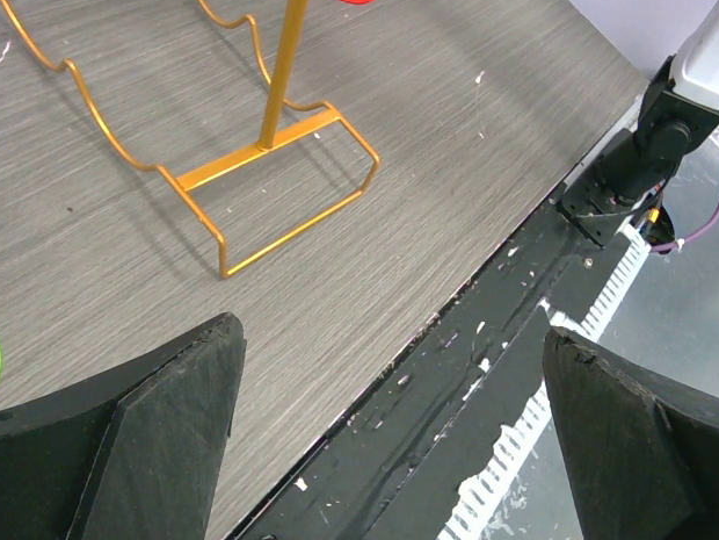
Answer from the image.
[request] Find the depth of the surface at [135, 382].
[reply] 0.097 m
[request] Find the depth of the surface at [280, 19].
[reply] 0.511 m
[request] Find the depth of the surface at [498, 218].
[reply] 0.493 m
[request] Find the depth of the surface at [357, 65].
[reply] 0.519 m
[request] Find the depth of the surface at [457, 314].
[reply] 0.433 m
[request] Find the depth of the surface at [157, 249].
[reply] 0.376 m
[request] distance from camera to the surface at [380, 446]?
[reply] 0.365 m
